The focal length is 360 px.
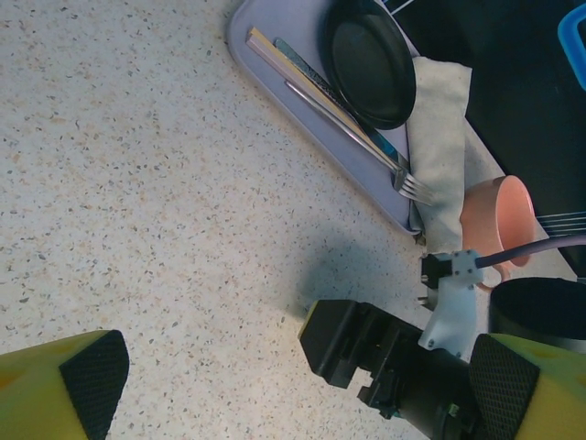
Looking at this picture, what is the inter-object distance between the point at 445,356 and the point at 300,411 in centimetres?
14.2

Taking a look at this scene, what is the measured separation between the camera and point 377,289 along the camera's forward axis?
1.279 ft

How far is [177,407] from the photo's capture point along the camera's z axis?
250mm

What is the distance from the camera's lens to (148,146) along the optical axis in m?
0.257

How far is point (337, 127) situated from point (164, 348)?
0.852 feet

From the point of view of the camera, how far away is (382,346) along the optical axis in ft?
0.802

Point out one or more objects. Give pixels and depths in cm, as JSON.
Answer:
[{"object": "grey tray", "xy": [279, 19], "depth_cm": 33.6}]

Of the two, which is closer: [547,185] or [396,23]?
[396,23]

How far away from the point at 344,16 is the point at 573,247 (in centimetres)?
69.7

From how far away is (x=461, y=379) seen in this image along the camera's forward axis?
220mm

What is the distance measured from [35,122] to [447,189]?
413 millimetres

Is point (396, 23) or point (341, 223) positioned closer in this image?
point (341, 223)

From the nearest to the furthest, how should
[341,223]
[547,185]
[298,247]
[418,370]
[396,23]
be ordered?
1. [418,370]
2. [298,247]
3. [341,223]
4. [396,23]
5. [547,185]

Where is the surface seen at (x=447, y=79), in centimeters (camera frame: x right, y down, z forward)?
(19.7, -17.9, 45.1)

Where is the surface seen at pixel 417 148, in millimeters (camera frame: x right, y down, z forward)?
(152, -86, 434)

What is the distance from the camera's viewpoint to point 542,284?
18.4 cm

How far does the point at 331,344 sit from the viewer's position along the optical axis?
0.258 meters

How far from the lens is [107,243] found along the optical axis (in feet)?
0.768
